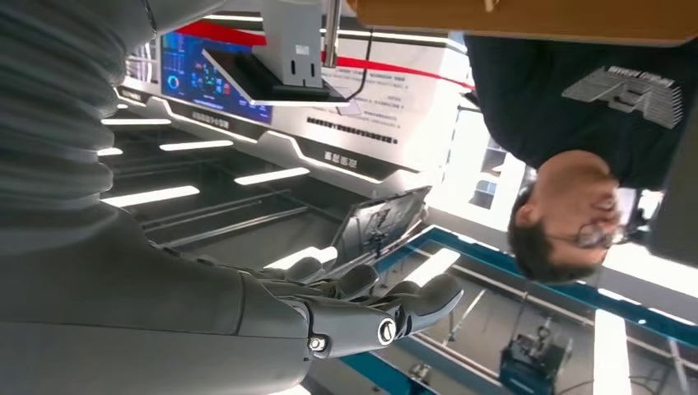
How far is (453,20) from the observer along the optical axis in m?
0.223

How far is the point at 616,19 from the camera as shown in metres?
0.179

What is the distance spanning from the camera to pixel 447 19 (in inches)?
8.82

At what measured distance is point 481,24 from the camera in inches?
8.45

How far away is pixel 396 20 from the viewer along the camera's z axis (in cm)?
24.3
